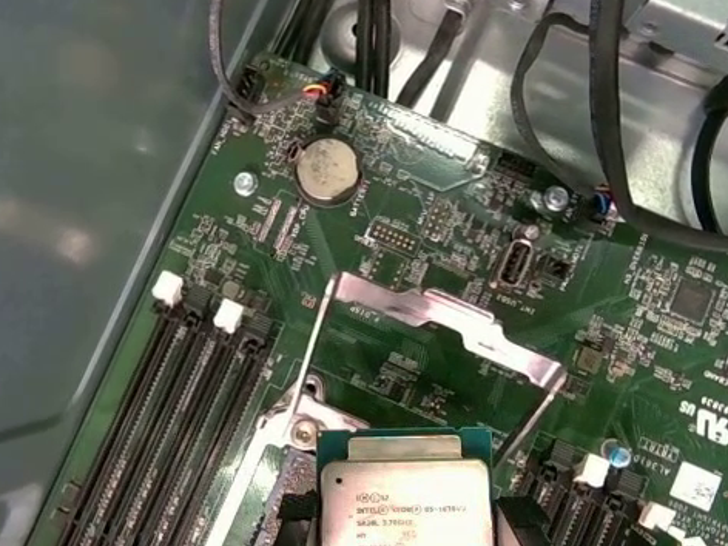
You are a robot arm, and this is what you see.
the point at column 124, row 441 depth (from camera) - 19 cm
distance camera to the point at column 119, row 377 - 20 cm
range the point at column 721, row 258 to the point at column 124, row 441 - 20 cm
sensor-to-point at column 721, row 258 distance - 19 cm
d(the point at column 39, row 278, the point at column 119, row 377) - 6 cm
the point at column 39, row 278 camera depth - 15 cm
